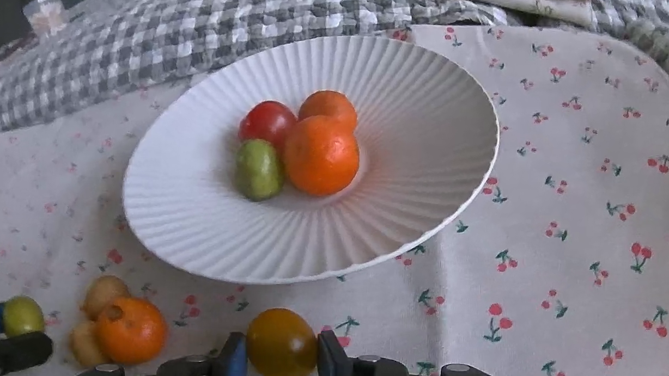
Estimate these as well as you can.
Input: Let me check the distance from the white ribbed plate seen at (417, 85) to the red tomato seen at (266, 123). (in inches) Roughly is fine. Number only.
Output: 4
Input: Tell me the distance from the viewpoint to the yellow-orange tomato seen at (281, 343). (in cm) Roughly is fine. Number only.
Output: 13
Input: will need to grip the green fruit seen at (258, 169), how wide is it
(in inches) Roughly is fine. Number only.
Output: 1
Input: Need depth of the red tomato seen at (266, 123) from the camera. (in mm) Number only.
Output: 230
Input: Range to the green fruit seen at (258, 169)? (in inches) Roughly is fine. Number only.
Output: 8
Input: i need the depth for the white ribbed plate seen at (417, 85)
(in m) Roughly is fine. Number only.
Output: 0.23
